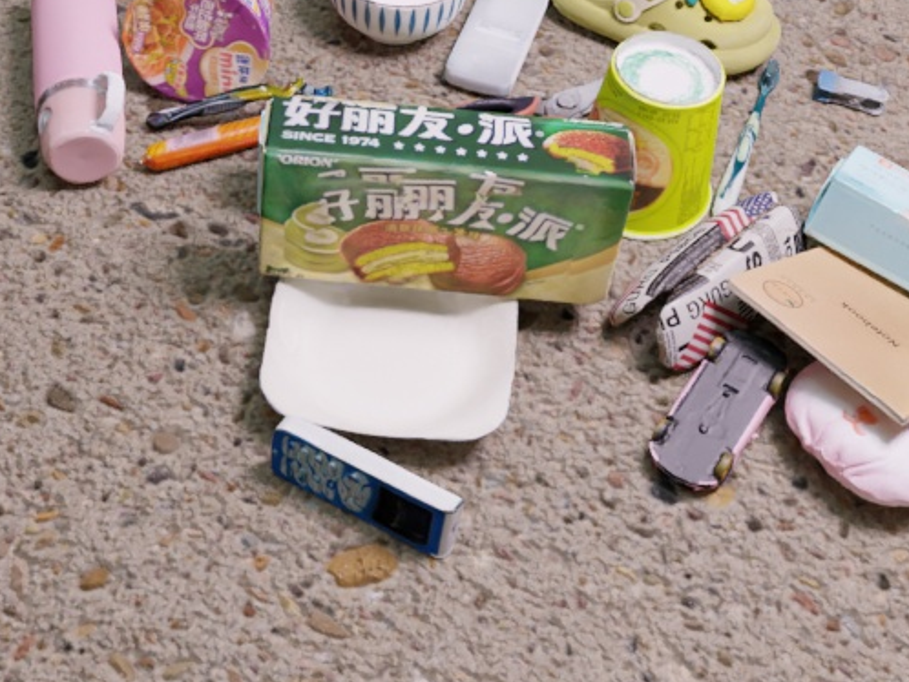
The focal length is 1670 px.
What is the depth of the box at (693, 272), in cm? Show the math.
Edges: (656, 349), (796, 213)
Real span across the view ~ 13.6 cm
Apparent span = sqrt((796 - 656)**2 + (349 - 213)**2) = 195 px
Depth = focal length * real span / apparent span = 1670 * 13.6 / 195 = 116.5 cm
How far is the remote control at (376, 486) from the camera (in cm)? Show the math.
Edges: (272, 438), (448, 529)
Real span across the view ~ 12.1 cm
Apparent span = sqrt((448 - 272)**2 + (529 - 438)**2) = 198 px
Depth = focal length * real span / apparent span = 1670 * 12.1 / 198 = 102.1 cm
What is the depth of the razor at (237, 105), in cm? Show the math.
Edges: (147, 128), (330, 87)
Real span across the view ~ 14.0 cm
Apparent span = sqrt((330 - 147)**2 + (128 - 87)**2) = 188 px
Depth = focal length * real span / apparent span = 1670 * 14.0 / 188 = 124.4 cm
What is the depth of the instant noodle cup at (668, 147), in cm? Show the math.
Edges: (667, 31), (643, 239)
Real span across the view ~ 15.2 cm
Apparent span = sqrt((667 - 643)**2 + (239 - 31)**2) = 209 px
Depth = focal length * real span / apparent span = 1670 * 15.2 / 209 = 121.5 cm
